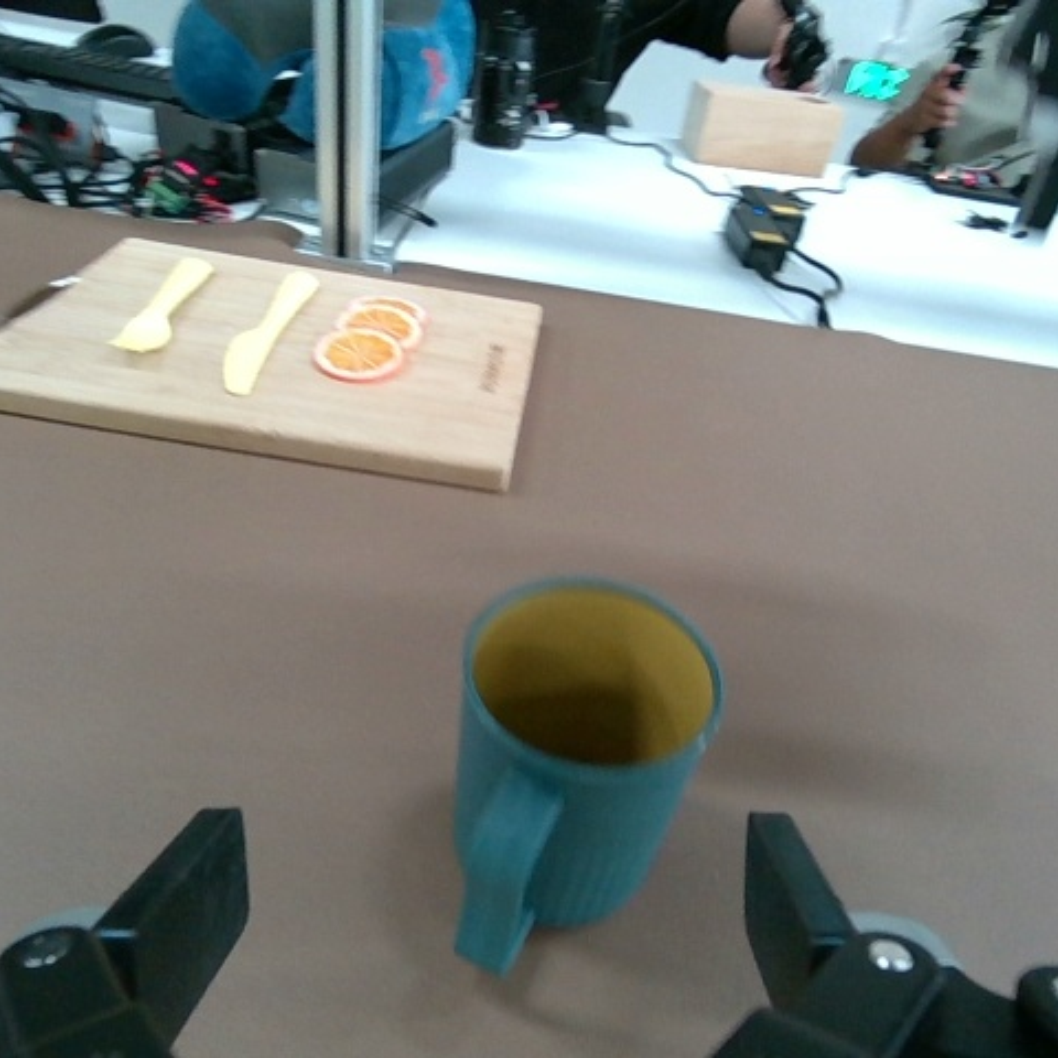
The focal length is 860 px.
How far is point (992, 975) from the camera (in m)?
0.304
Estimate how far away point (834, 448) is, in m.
0.587
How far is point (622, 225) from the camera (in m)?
0.922
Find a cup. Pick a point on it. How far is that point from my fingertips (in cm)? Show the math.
Where the fingertips would meet: pixel (495, 861), depth ≈ 16.4 cm
Cup: pixel (594, 688), depth ≈ 30.8 cm
Forward = object depth - fingertip depth = 30.8 - 16.4 = 14.4 cm
Right of the fingertips ≈ 2.6 cm
Down from the fingertips ≈ -0.8 cm
Straight-line distance = sqrt(forward^2 + right^2 + down^2) = sqrt(14.4^2 + 2.6^2 + (-0.8)^2) = 14.7 cm
